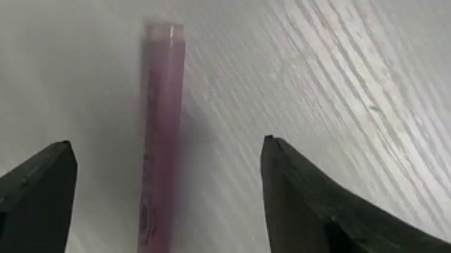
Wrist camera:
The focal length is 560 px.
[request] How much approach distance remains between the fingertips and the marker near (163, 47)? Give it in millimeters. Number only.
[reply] 45
